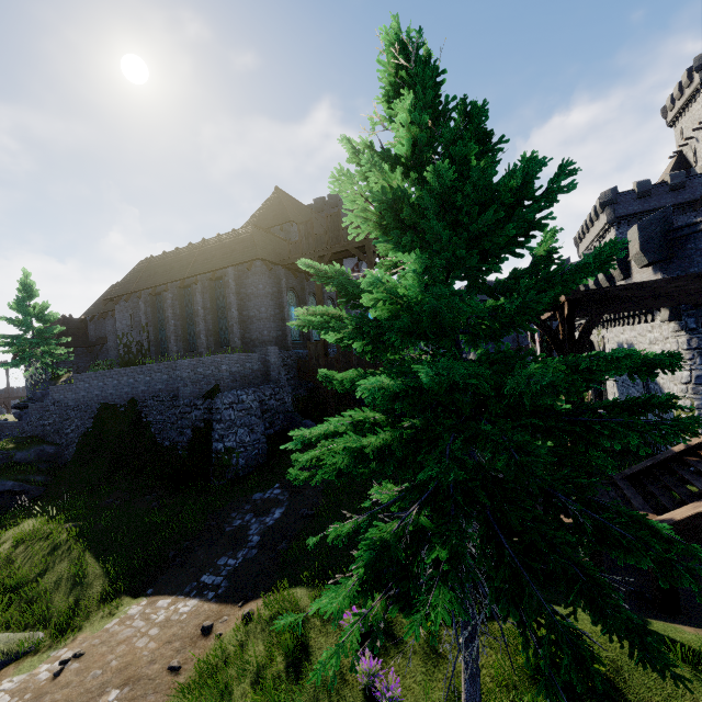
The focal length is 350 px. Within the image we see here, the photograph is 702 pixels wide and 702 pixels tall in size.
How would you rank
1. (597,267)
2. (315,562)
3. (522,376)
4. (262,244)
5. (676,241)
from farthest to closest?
(262,244) > (676,241) > (315,562) > (597,267) > (522,376)

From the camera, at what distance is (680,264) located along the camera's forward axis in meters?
14.6

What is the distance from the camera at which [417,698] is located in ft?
20.8

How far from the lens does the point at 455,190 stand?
3.83 meters

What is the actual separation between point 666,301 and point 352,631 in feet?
43.8

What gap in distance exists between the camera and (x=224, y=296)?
78.8ft

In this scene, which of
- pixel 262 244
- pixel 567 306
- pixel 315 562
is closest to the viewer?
pixel 567 306

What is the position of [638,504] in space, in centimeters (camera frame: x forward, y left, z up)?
(880, -722, -383)

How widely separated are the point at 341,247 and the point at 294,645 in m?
19.6

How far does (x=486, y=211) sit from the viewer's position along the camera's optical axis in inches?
151

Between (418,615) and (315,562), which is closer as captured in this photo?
(418,615)

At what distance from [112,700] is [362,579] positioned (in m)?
8.46

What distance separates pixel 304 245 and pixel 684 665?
23088 mm

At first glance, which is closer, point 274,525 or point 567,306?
point 567,306

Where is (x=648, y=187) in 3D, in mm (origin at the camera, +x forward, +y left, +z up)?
(40094, -34017, 18731)

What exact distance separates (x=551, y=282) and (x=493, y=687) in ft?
23.3

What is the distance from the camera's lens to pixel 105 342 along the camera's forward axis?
33.7 metres

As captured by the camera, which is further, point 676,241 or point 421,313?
point 676,241

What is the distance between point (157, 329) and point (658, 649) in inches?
1172

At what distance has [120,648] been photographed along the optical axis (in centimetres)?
880

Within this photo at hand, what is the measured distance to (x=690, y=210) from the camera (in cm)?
3934

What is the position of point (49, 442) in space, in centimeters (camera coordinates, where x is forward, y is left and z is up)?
(2383, 2044, -622)

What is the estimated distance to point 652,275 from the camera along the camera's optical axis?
16047 millimetres
